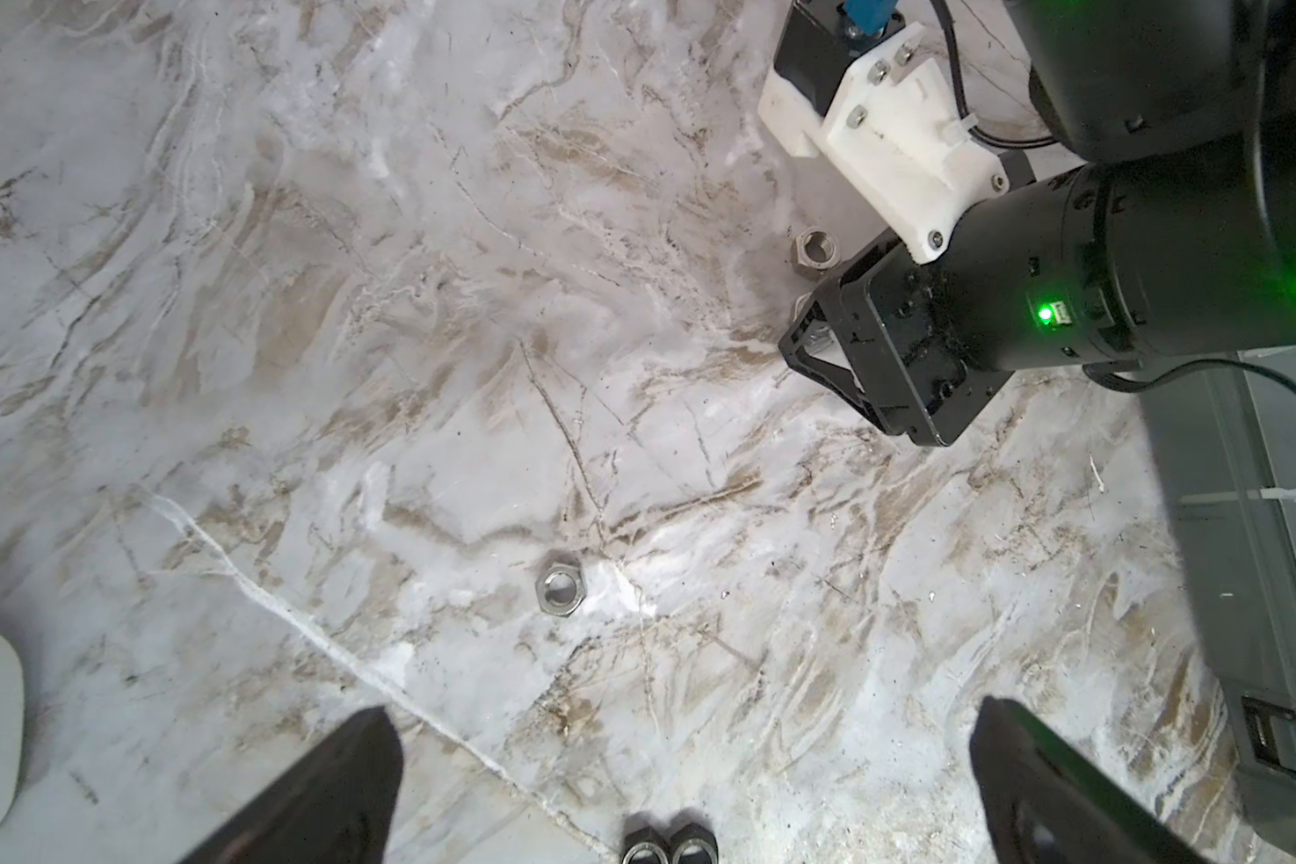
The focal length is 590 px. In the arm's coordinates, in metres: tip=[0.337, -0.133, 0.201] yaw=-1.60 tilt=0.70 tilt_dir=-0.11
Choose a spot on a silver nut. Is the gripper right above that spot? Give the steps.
Silver nut: at (809, 249)
Going straight down, the gripper lands at: (654, 621)
Gap right in the image ≈ 0.082 m
Gap up in the image ≈ 0.180 m
Image right, in the arm's axes = (cos(yaw), sin(yaw)) = (cos(-1.60), sin(-1.60)) = (-0.029, -1.000)
Image up, in the arm's axes = (-sin(yaw), cos(yaw)) = (1.000, -0.029)
Move = gap right × image right + gap up × image up = 0.082 × (-0.029, -1.000) + 0.180 × (1.000, -0.029) = (0.178, -0.087) m
New position = tip + move = (0.337, -0.133) + (0.178, -0.087) = (0.515, -0.220) m
Distance to move = √(0.178² + (-0.087)²) = 0.198 m
Lined up (within 0.02 m)? 0.198 ≥ 0.02, so no
